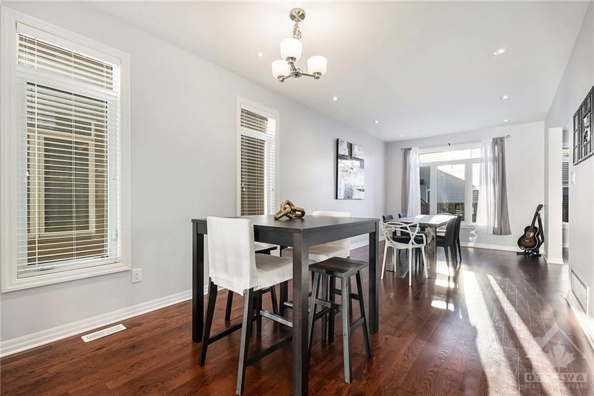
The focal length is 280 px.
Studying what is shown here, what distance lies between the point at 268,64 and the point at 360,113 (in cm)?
238

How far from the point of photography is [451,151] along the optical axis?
22.0ft

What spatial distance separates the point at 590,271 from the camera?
2.16 metres

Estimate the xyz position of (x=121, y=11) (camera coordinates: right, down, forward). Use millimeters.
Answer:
(-1474, -1565, 2338)

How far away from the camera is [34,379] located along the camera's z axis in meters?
1.65

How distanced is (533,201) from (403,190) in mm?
2589

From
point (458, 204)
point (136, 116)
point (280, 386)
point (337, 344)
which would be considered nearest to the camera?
point (280, 386)

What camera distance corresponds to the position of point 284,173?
421cm

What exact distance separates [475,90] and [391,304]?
3216 millimetres

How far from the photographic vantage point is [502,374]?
168 centimetres

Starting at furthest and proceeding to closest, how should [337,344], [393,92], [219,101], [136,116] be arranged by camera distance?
[393,92], [219,101], [136,116], [337,344]

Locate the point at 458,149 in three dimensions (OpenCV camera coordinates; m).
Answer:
(3.82, -1.15, 6.58)

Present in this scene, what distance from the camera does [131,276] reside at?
2541 mm

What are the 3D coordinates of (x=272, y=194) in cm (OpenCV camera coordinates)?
(-35, -5, 400)

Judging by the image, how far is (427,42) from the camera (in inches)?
108

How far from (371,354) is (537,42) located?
3.28m

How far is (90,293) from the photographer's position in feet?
7.54

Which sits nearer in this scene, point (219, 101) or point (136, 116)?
point (136, 116)

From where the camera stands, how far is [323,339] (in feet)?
6.92

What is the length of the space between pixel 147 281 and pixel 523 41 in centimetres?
430

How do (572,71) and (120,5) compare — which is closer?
(120,5)

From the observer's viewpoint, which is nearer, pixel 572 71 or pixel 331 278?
pixel 331 278

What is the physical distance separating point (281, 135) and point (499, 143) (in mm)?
4839
